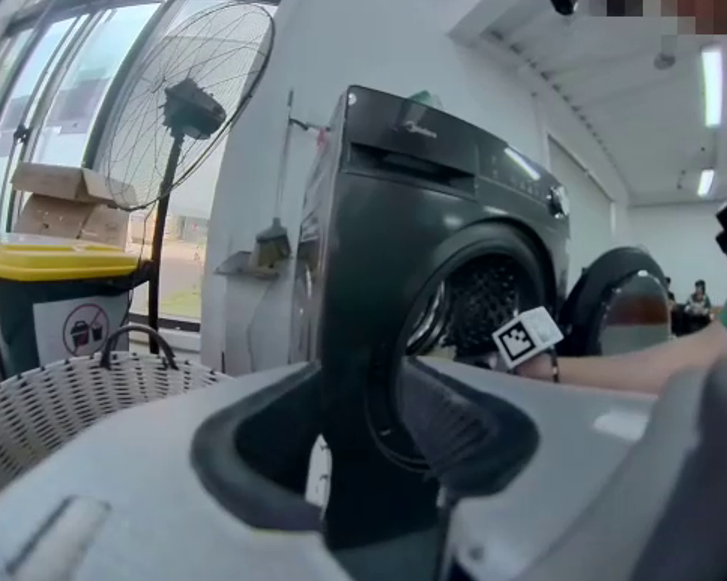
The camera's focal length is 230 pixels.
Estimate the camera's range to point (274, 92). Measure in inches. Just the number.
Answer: 29.6
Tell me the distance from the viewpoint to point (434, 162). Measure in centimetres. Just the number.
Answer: 26.5
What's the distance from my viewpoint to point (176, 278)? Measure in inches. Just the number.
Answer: 40.5
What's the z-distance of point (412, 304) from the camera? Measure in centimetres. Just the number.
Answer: 28.9
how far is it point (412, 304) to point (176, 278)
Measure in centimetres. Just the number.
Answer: 131.2
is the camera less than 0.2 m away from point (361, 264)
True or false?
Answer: False
